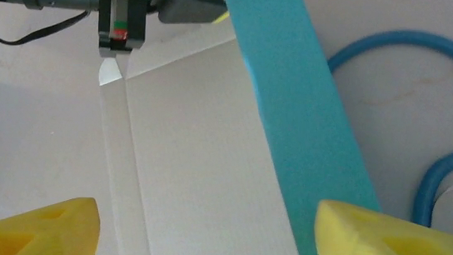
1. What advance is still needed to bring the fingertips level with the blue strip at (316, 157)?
roughly 0.6 inches
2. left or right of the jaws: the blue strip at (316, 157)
right
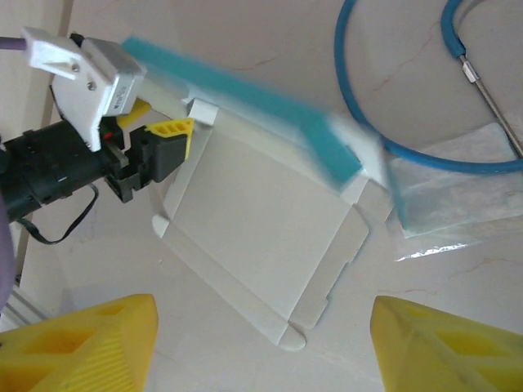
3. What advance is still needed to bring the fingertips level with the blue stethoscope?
roughly 8.3 inches
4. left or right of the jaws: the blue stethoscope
right
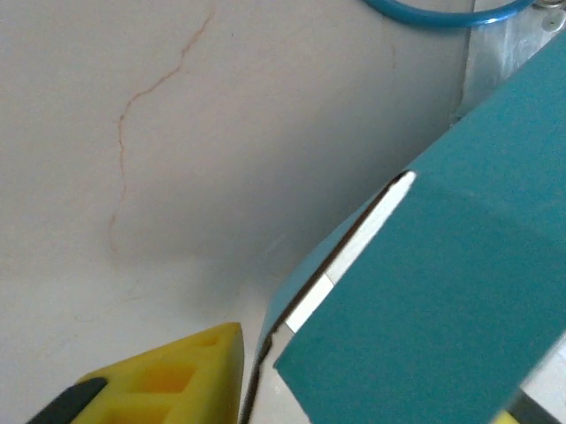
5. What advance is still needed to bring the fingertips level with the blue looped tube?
roughly 6.6 inches
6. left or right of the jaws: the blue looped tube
right
